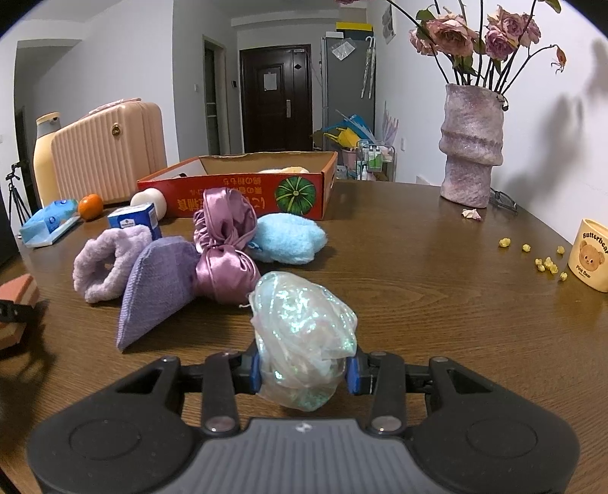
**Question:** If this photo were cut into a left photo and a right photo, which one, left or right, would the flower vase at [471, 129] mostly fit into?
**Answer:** Right.

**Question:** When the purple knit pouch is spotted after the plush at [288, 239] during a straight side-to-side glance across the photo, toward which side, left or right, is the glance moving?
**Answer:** Left.

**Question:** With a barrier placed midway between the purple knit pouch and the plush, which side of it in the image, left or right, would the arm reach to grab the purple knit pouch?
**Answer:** Left.

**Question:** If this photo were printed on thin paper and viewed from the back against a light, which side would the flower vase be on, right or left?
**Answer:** Left.

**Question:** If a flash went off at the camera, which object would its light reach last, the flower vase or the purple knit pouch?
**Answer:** The flower vase.

